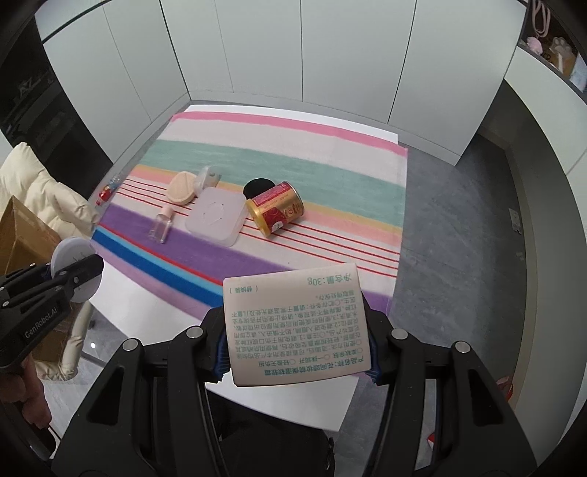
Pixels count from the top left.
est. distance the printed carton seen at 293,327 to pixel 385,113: 45.7 in
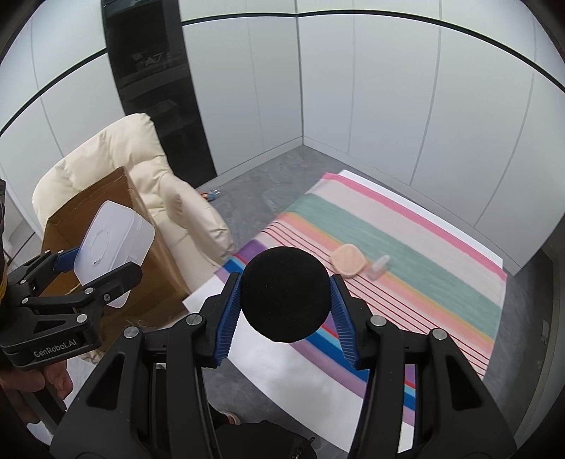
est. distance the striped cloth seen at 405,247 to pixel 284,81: 50.7 in
